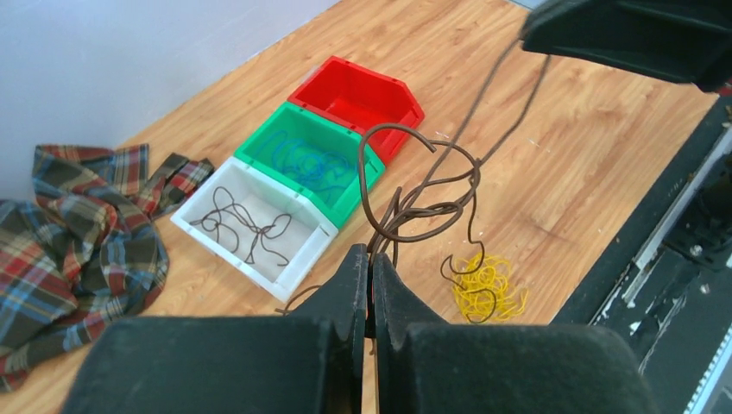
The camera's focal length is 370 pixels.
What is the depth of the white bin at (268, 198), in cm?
50.2
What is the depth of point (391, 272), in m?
0.116
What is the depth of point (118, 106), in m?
0.615
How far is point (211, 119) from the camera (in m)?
0.670
